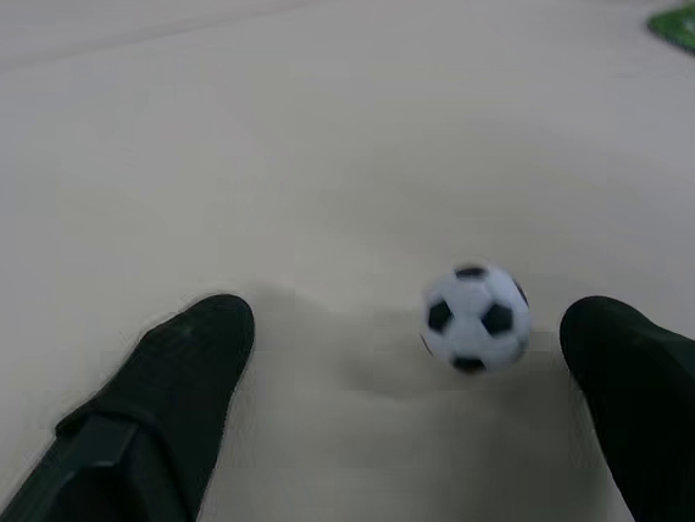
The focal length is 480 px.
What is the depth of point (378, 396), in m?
0.095
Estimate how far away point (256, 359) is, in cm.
10.0
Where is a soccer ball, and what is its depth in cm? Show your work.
Pixel: (477, 311)
Edge pixels: (476, 266), (476, 372)
Size in the image = 372 − 266 = 106 px
Real size ≈ 2.1 cm
Depth = focal length × real size ÷ size in the image = 480 × 2.1 ÷ 106 = 9.5 cm
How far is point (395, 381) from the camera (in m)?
0.097
